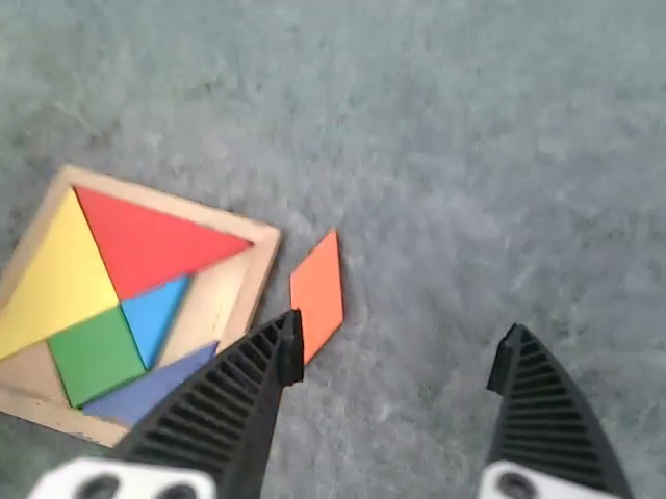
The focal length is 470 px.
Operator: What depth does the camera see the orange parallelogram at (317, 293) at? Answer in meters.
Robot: 0.244 meters
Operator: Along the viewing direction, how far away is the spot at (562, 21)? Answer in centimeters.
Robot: 29.4 centimeters
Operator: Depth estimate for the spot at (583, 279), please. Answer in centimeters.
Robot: 24.9 centimeters
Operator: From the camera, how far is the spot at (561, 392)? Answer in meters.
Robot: 0.097 meters
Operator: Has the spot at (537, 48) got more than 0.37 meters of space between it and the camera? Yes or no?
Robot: No
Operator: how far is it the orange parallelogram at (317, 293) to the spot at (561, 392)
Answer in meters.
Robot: 0.157 meters
